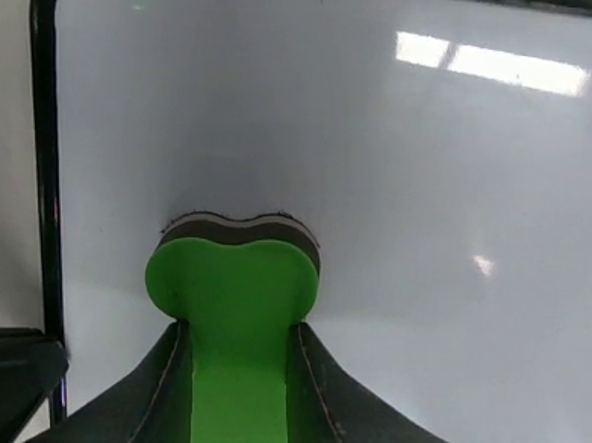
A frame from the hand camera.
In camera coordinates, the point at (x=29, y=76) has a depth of 5.5 in.
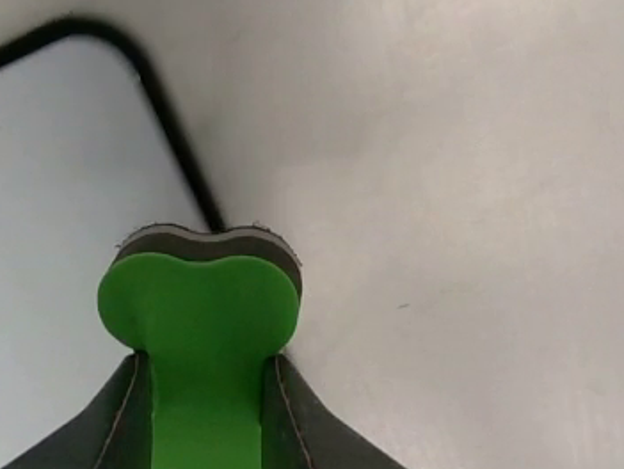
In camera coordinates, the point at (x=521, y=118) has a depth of 7.8 in.
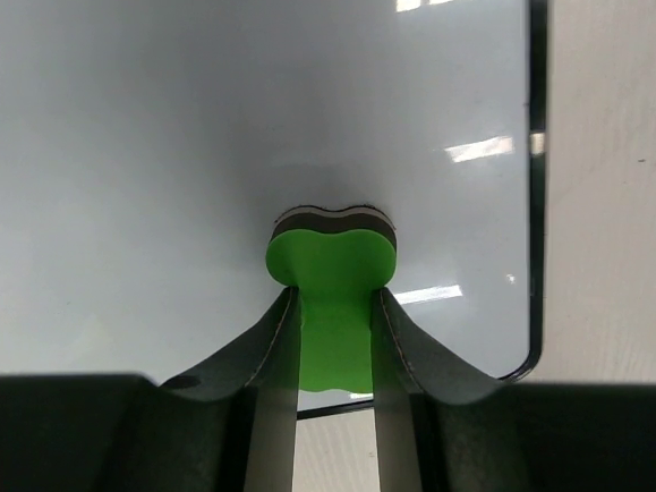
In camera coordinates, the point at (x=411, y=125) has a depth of 5.4 in.
